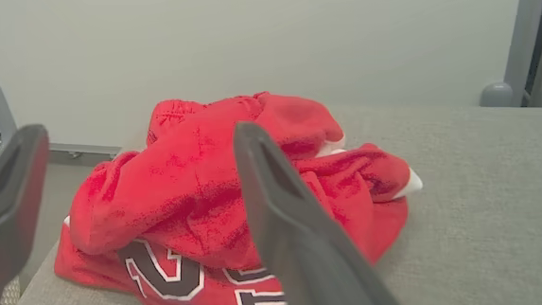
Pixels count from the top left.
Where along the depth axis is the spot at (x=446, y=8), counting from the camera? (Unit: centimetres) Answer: 69.8 centimetres
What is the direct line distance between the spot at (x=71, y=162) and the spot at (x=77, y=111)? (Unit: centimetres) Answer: 15.2 centimetres
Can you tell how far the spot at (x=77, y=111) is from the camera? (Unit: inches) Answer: 34.0 inches
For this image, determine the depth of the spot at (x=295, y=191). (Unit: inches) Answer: 3.5 inches
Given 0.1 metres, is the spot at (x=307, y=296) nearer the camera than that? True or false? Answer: True
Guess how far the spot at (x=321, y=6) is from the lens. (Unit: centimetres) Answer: 70.4 centimetres
